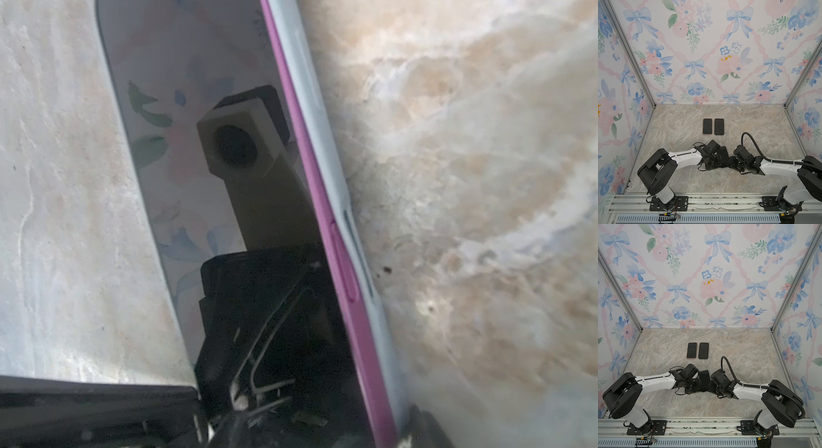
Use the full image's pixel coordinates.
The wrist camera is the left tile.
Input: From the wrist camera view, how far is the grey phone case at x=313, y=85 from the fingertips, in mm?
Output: 81 mm
